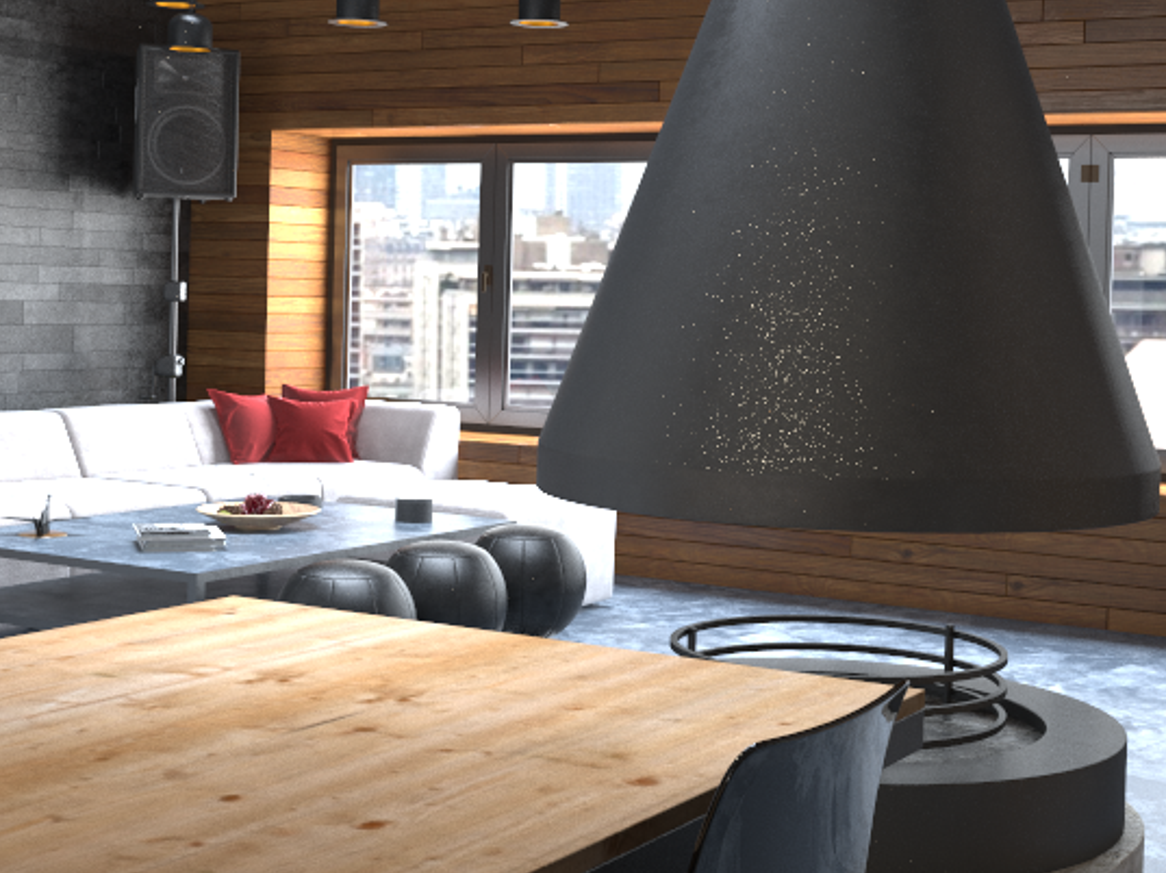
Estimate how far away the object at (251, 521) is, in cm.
626.1
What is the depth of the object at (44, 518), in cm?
591.1
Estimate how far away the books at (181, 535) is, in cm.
579.4
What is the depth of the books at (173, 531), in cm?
575.5
